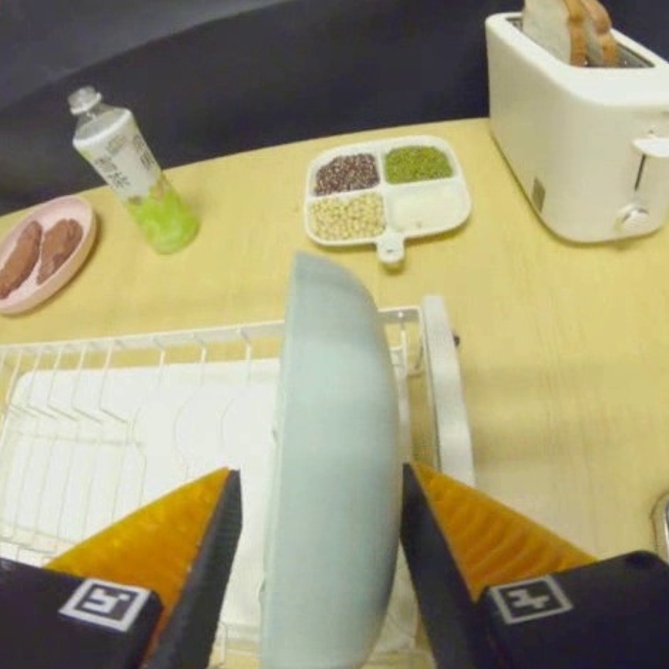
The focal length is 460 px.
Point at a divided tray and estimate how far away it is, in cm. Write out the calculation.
Position in the image: (386, 188)
Endpoints: (303, 216), (467, 188)
Span in pixels = √((467 - 303)² + (216 - 188)²) = 166 px
Physical span ≈ 16.6 cm
Distance = focal length · physical span / span in pixels = 460 · 16.6 / 166 = 46.0 cm
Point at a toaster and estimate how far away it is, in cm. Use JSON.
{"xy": [592, 135], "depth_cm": 26.1}
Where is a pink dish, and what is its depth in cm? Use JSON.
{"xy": [37, 254], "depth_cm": 50.8}
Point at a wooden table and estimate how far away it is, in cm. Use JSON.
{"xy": [619, 340], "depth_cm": 29.5}
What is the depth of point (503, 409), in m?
0.286
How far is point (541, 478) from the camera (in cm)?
24.7
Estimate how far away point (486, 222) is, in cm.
40.3
